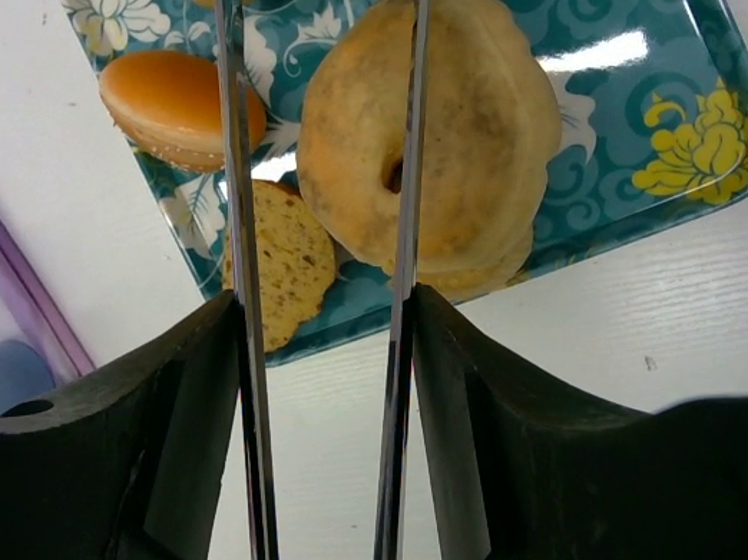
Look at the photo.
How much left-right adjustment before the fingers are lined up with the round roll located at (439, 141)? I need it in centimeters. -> 3.7 cm to the right, roughly.
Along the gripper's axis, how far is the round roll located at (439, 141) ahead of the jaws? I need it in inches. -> It's 2.6 in.
